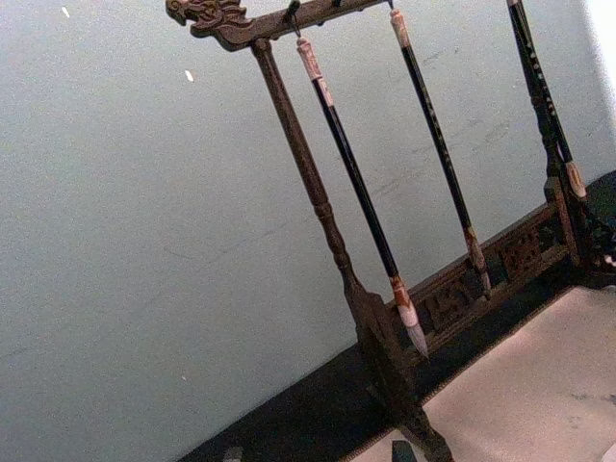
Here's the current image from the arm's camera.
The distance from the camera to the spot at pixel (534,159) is 52.2 cm.
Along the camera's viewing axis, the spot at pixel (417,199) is 46.7 cm out.
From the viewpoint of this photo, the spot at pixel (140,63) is 34.3 cm away.
